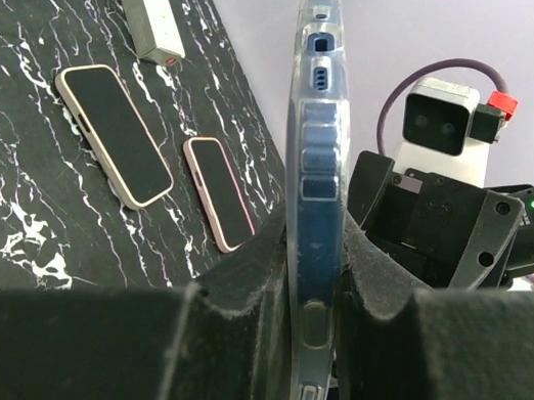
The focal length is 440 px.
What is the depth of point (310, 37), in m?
0.101
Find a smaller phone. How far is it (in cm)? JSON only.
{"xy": [230, 221], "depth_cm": 56.8}
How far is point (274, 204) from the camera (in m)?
0.720
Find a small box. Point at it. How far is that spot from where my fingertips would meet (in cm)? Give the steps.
Where the fingertips would meet: at (313, 211), depth ~ 14.9 cm
Small box: at (151, 24), depth ~ 53.7 cm
Forward = object depth - fingertip depth = 53.7 - 14.9 = 38.8 cm
Right of the fingertips ~ -20.3 cm
Down from the fingertips ~ -18.2 cm
Distance = sqrt(forward**2 + right**2 + down**2) = sqrt(38.8**2 + (-20.3)**2 + (-18.2)**2) = 47.4 cm
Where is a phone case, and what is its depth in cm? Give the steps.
Pixel: (317, 121)
Edge pixels: (286, 197), (345, 198)
Apparent size = sqrt((345 - 286)**2 + (198 - 197)**2) = 59 px
Real size ~ 1.2 cm
Depth = focal length * real size / apparent size = 440 * 1.2 / 59 = 8.9 cm
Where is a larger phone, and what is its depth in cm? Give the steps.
Pixel: (88, 85)
Edge pixels: (78, 66), (155, 201)
Apparent size = sqrt((155 - 78)**2 + (201 - 66)**2) = 155 px
Real size ~ 15.3 cm
Depth = focal length * real size / apparent size = 440 * 15.3 / 155 = 43.4 cm
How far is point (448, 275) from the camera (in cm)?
26.5
